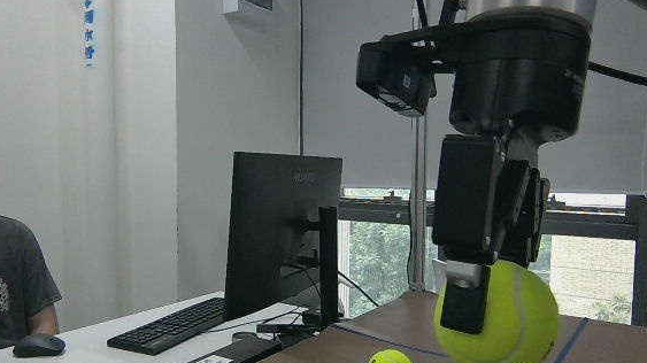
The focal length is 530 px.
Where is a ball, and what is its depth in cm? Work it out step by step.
Position in the image: (518, 337)
Endpoints: (446, 351), (552, 295)
Span in pixels = √((552 - 446)² + (351 - 295)²) = 120 px
True span ≈ 7.2 cm
Distance = focal length · true span / span in pixels = 530 · 7.2 / 120 = 31.8 cm
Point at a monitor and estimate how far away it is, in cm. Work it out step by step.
Position in the image: (283, 240)
Endpoints: (281, 301), (290, 155)
Span in pixels = √((290 - 281)² + (301 - 155)²) = 146 px
True span ≈ 31.6 cm
Distance = focal length · true span / span in pixels = 530 · 31.6 / 146 = 114.7 cm
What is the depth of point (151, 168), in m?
2.419
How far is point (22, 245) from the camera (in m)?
1.464
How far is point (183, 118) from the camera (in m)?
2.368
